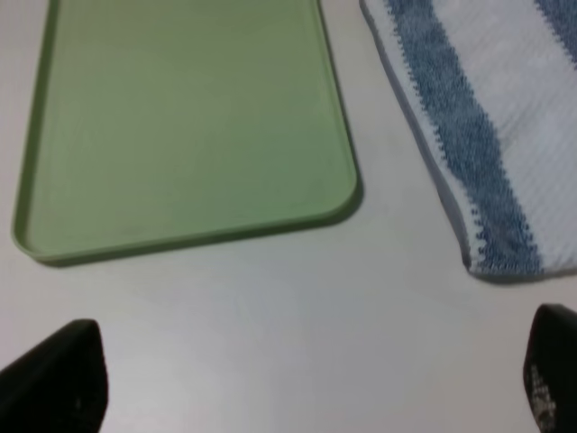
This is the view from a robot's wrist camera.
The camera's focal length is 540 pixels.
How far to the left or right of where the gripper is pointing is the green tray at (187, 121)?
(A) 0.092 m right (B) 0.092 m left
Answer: (B)
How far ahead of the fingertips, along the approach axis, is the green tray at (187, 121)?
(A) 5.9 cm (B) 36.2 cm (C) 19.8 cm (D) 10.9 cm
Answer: (B)
